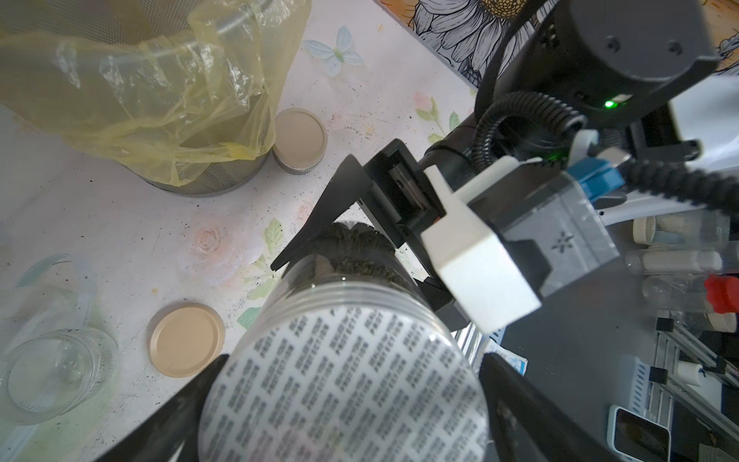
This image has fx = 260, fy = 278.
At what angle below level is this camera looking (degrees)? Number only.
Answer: 68
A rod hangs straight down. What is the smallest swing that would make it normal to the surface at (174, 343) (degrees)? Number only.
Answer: 2
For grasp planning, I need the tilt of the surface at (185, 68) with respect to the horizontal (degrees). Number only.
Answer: 33
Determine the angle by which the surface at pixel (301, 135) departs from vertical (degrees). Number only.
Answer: 86
